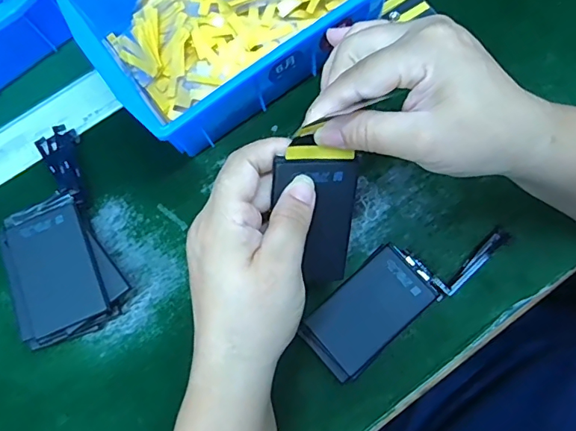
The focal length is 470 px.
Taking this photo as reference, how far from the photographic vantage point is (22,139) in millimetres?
372

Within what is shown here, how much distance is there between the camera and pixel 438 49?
0.201 m

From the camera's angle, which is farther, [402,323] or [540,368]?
[402,323]

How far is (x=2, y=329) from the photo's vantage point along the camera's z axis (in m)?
0.338

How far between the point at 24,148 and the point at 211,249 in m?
0.229

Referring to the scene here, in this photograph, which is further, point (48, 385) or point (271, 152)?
point (48, 385)

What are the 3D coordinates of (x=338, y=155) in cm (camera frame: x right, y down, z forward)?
(2.7, -3.2, 25.1)

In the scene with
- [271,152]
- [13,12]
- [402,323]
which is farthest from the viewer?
[13,12]

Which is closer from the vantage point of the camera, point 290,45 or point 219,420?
point 219,420

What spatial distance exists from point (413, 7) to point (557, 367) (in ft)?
0.948

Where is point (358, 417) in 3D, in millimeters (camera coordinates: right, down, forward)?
(46, 131, 301)

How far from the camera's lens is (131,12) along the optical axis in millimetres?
366

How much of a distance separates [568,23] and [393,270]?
25.0 centimetres

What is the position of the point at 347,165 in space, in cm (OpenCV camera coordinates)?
(3.3, -2.7, 25.4)

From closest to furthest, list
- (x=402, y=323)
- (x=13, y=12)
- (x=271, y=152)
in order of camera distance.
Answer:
(x=271, y=152) → (x=402, y=323) → (x=13, y=12)

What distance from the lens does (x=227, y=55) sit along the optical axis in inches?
13.33

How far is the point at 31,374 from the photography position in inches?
12.84

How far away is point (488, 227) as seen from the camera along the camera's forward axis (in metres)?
0.323

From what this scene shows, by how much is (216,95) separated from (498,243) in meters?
0.219

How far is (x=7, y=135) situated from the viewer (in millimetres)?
379

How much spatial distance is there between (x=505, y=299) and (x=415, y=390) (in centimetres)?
8.7

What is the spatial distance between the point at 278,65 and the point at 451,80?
152mm

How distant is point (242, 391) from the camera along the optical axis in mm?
218
